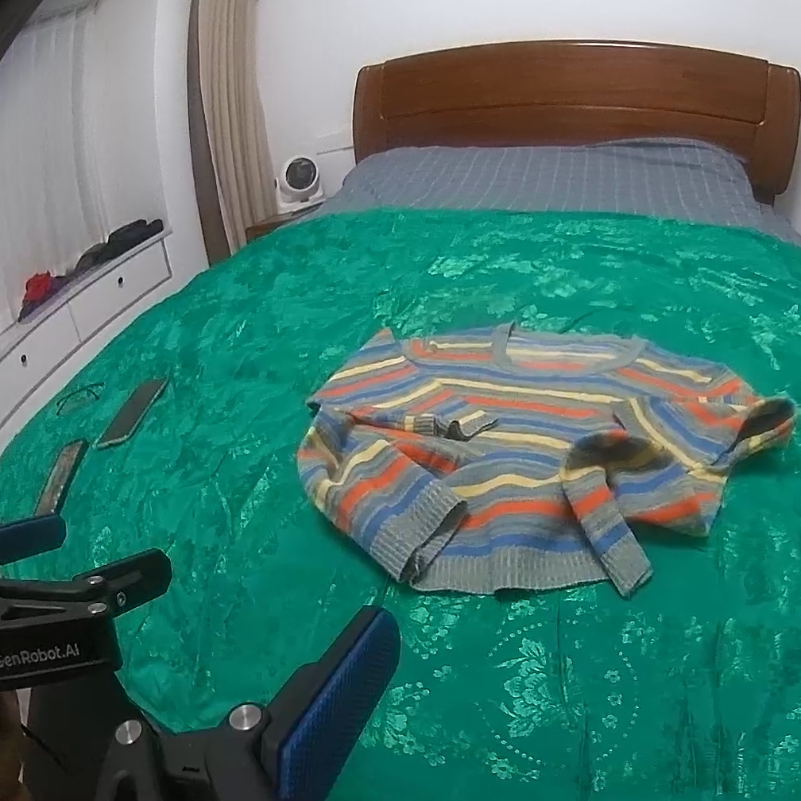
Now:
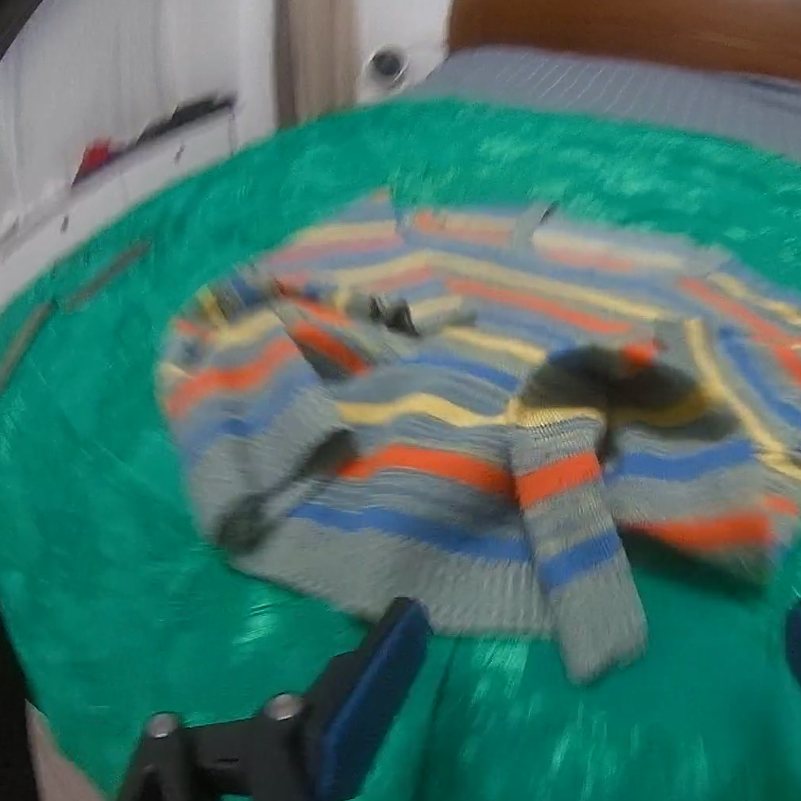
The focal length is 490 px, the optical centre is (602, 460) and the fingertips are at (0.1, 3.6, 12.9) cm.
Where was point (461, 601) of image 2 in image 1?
[555, 573]
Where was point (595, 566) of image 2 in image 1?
[620, 539]
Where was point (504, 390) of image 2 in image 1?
[549, 465]
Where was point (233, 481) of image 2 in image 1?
[404, 540]
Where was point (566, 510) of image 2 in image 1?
[600, 515]
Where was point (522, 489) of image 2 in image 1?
[577, 510]
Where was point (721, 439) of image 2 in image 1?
[666, 467]
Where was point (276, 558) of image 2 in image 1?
[440, 579]
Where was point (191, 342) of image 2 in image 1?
[326, 464]
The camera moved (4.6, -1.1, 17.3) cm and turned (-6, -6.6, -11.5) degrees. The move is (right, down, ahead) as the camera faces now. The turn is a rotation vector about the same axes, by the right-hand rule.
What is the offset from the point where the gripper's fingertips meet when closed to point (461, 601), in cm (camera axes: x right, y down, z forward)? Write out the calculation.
Match in image 1: (555, 573)
Lens distortion: small
Without the rotation = (555, 573) rotated by (6, 6.6, 11.5) degrees = (596, 514)
Disparity in x = 596 - 461 = 135 px
Pixels from centre = 596 - 602 = -6 px
Depth = (focal length * move right - pixels from centre * move ahead) / disparity = (490 * 4.6 - (-6) * 17.3) / 135 = (2254 - (-103.8)) / 135 = 2357.8 / 135 = 17.5 cm
Right of the camera: about -5.3 cm
Down from the camera: about 5.3 cm
Offset = (right, down, depth) - fingertips = (-5.3, 5.3, 17.5) - (0.1, 3.6, 12.9) = (-5.4, 1.7, 4.6) cm
Between the fingers? no
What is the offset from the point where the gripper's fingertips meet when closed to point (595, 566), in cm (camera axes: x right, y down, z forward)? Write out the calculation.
Match in image 1: (620, 539)
Lens distortion: small
Without the rotation = (620, 539) rotated by (6, 6.6, 11.5) degrees = (665, 495)
Disparity in y = 495 - 566 = -71 px
Pixels from centre = 495 - 460 = 35 px
Depth = (focal length * move down - pixels from centre * move ahead) / disparity = (490 * (-1.1) - 35 * 17.3) / (-71) = (-539 - 605.5) / (-71) = -1144.5 / (-71) = 16.1 cm
Right of the camera = (x - centre x) * depth / focal length = (595 - 602) * 16.1 / 490 = -0.2 cm
Down from the camera = (y - centre y) * depth / focal length = (566 - 460) * 16.1 / 490 = 3.5 cm
Offset = (right, down, depth) - fingertips = (-0.2, 3.5, 16.1) - (0.1, 3.6, 12.9) = (-0.3, -0.1, 3.2) cm
Between the fingers? no
